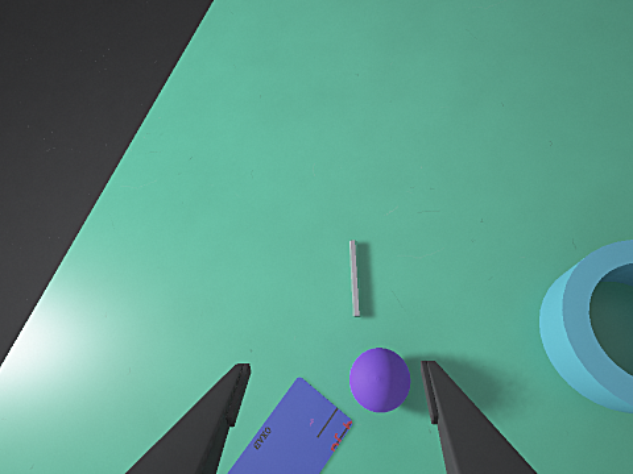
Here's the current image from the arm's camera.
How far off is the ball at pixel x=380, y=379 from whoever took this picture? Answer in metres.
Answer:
Maybe 0.246 metres.
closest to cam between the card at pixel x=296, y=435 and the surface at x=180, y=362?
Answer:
The card at pixel x=296, y=435 is closest.
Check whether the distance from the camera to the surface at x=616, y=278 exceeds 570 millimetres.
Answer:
no
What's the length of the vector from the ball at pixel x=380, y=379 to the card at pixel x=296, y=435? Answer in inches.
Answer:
approx 3.4 inches
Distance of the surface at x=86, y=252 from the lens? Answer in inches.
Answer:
Estimated at 15.5 inches.
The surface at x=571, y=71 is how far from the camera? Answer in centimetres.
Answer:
Roughly 34.4 centimetres.
